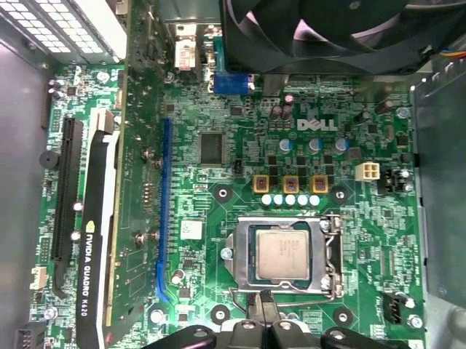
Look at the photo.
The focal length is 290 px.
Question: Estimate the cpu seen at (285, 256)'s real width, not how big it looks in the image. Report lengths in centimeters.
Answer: 3.2

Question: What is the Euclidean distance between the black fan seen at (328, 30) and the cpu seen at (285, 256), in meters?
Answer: 0.123

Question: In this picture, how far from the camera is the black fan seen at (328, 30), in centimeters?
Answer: 10.9

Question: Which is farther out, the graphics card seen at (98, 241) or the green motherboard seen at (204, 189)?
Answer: green motherboard

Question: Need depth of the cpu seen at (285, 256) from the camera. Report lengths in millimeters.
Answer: 175

